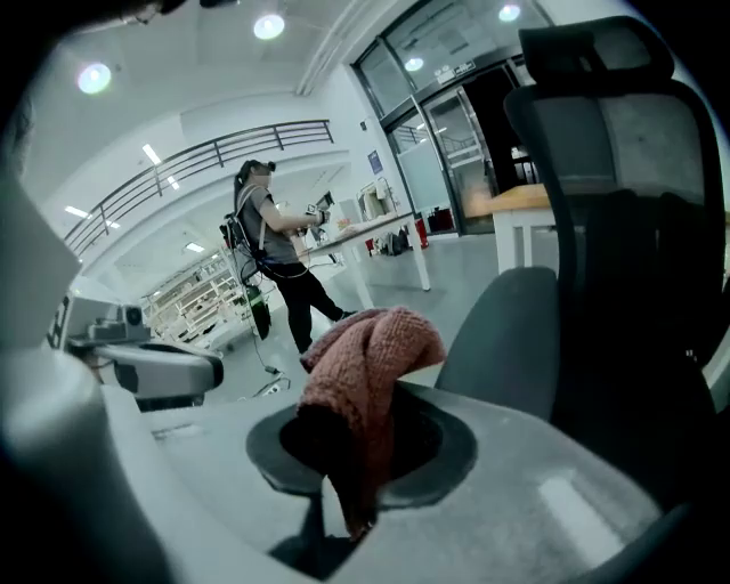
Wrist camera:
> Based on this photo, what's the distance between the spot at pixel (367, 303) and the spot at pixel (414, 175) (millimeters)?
3023mm
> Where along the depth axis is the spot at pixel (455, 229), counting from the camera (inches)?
111.9in
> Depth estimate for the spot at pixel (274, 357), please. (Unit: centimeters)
153.1cm
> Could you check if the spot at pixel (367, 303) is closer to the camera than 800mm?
no
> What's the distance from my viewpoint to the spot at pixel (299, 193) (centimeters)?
428.7cm
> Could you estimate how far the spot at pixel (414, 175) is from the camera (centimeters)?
283.4cm
